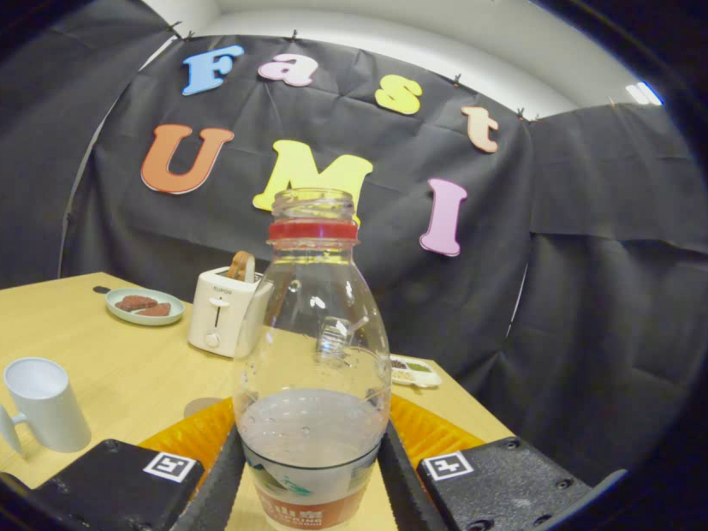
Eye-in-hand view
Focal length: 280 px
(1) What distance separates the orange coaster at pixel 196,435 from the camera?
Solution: Around 77 mm.
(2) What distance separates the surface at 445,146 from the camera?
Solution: Around 973 mm.
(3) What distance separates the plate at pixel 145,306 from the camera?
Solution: Around 545 mm.
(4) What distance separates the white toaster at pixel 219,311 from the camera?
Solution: Around 455 mm.
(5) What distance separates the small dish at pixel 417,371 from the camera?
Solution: Around 635 mm.
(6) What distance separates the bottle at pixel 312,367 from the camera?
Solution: Around 83 mm.
